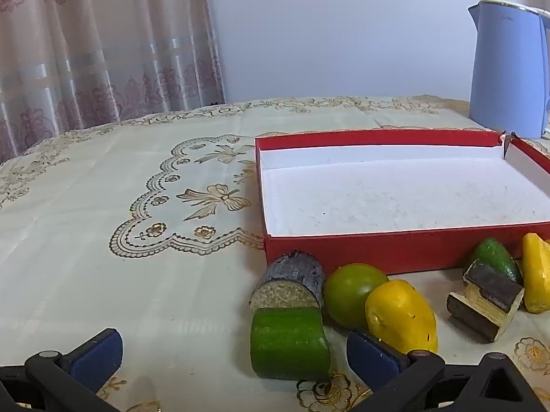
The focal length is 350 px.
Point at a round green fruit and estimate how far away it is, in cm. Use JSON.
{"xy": [348, 288], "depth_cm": 15.9}
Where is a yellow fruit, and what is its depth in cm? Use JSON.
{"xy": [400, 317], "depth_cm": 13.4}
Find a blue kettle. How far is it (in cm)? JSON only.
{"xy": [514, 96], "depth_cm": 38.5}
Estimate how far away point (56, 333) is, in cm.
19.4
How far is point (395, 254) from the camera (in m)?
0.190
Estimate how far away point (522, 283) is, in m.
0.153
